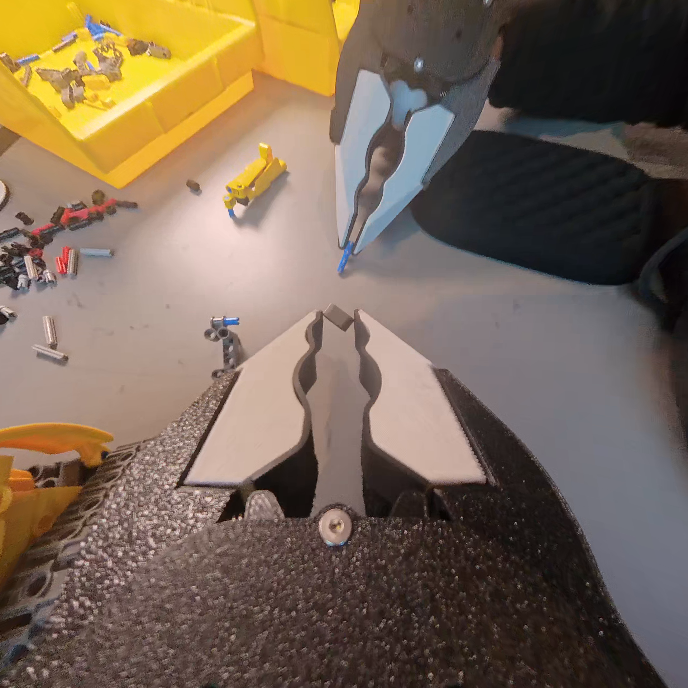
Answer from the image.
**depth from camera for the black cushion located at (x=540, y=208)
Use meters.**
0.216 m

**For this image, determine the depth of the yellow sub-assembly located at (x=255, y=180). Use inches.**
9.4 in

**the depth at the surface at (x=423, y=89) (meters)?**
0.183 m

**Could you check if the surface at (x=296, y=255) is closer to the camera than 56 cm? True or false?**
True

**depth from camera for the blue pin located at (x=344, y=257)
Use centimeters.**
21.6 cm

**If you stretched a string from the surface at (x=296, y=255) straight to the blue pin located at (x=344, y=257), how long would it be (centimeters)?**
4.0 cm

